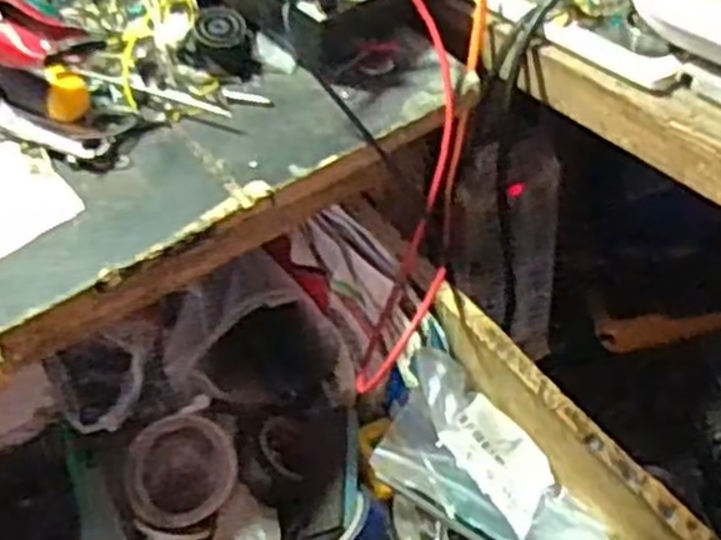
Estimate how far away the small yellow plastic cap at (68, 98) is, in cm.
45.3
